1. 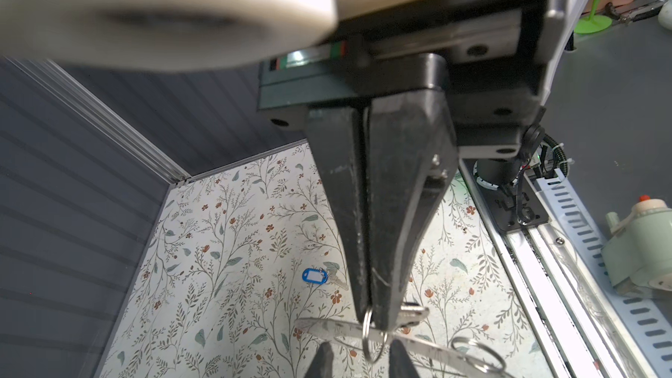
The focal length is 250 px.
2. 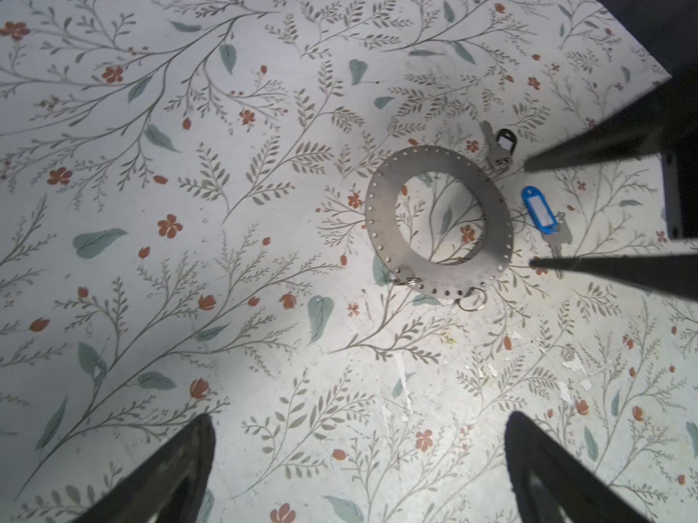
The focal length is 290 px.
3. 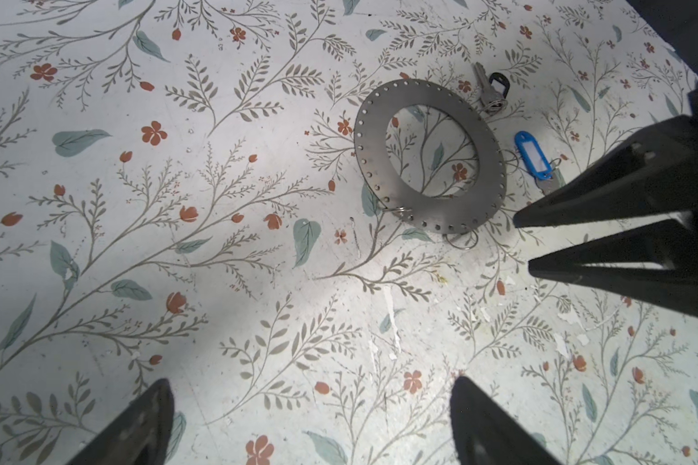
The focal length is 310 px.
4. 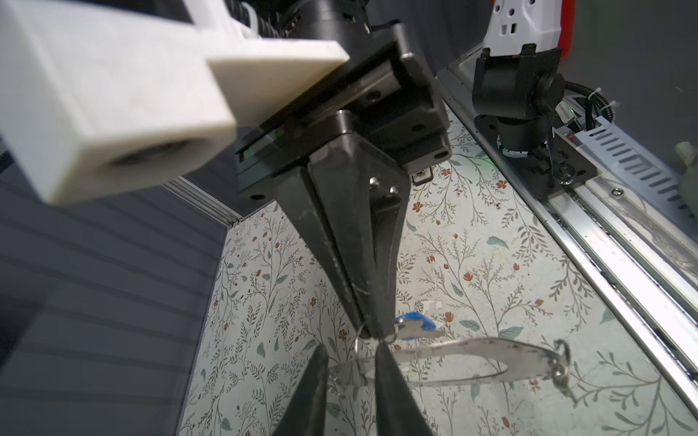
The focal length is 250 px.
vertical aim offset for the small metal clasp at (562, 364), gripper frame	down by 0.135 m
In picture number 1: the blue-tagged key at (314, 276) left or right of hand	left
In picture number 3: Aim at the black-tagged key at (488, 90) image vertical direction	up
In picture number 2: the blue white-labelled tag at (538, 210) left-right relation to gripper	right
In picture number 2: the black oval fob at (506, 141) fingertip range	0.310 m
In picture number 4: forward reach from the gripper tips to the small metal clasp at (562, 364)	0.087 m
